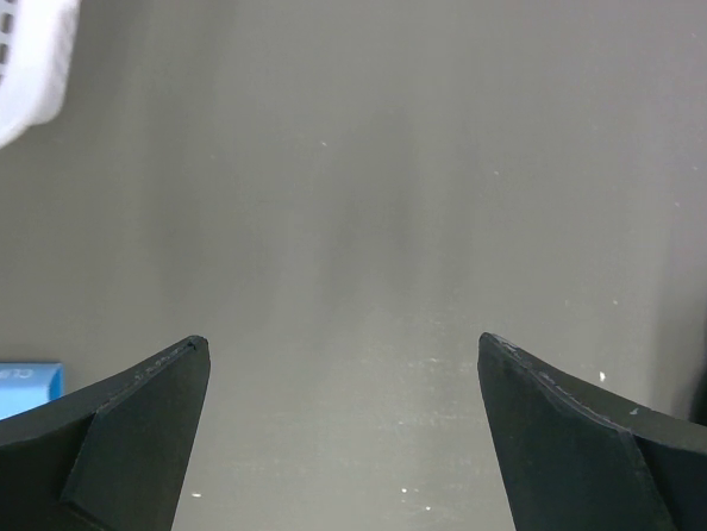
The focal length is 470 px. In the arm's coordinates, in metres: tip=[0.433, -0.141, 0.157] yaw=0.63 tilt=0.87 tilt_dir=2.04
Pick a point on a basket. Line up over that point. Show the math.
Basket: pixel (29, 72)
Going straight down, the gripper lands at: (303, 316)
Error right in the picture ≈ -0.104 m
Error up in the picture ≈ 0.093 m
Picture right, in the arm's axes = (cos(yaw), sin(yaw)) = (cos(0.63), sin(0.63)) = (0.808, 0.589)
Picture up, in the arm's axes = (-sin(yaw), cos(yaw)) = (-0.589, 0.808)
Move = error right × picture right + error up × picture up = -0.104 × (0.808, 0.589) + 0.093 × (-0.589, 0.808) = (-0.139, 0.014) m
Goal = tip + move = (0.433, -0.141) + (-0.139, 0.014) = (0.294, -0.127) m
Distance to move = √((-0.139)² + 0.014²) = 0.140 m
Lined up before the move (within 0.02 m)? 0.140 ≥ 0.02, so no
